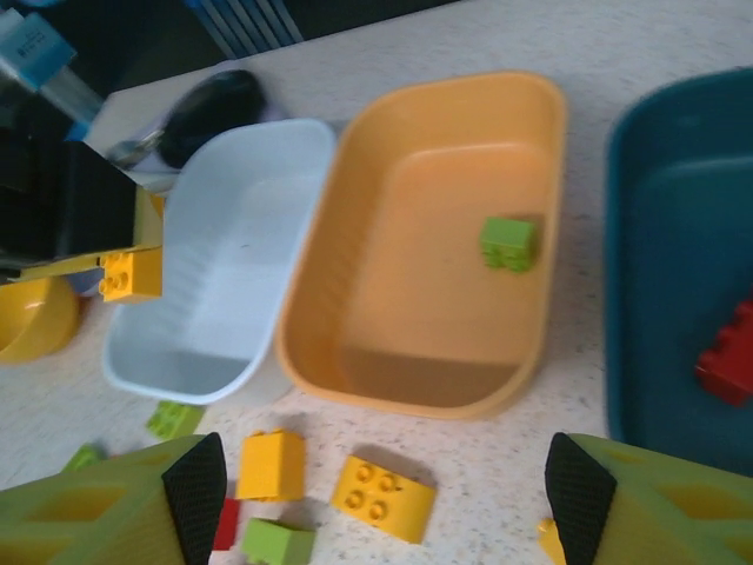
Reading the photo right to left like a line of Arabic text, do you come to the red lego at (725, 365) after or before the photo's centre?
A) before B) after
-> A
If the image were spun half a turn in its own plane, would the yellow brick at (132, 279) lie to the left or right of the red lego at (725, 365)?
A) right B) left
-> A
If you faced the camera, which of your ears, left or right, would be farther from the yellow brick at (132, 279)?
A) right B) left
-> B
